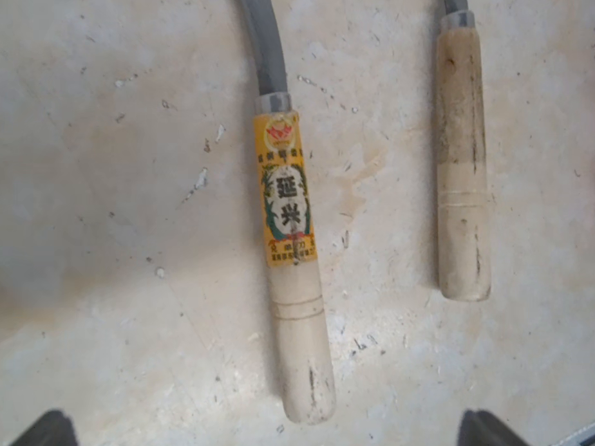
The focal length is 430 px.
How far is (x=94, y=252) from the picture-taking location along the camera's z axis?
0.170 meters

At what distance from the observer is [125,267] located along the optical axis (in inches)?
6.87

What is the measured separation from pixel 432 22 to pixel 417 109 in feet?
0.146

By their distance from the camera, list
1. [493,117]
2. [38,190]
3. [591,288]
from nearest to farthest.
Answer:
1. [38,190]
2. [493,117]
3. [591,288]

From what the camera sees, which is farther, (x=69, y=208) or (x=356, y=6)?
(x=356, y=6)

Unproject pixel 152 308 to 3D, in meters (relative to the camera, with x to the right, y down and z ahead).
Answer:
(-0.062, 0.033, 0.180)

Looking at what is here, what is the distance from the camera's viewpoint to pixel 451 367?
0.803 ft

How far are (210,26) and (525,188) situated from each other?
0.633 ft

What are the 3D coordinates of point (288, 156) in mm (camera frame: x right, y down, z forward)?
(-5, -27, 182)

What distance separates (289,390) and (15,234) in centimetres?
12.5

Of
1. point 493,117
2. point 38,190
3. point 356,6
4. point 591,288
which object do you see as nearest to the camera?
point 38,190

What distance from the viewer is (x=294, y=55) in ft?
0.643

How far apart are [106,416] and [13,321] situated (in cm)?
5.2

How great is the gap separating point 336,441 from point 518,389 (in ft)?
0.374

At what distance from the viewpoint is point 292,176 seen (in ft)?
0.599

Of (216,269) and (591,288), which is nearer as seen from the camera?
(216,269)

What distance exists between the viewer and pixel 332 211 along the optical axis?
210 millimetres

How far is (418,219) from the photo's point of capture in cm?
23.1

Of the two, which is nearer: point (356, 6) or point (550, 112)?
point (356, 6)

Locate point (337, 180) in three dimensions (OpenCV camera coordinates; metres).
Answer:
(0.018, -0.020, 0.210)

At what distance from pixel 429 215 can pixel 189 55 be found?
142 millimetres

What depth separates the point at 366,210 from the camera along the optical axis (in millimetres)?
218

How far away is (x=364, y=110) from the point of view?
0.214 metres
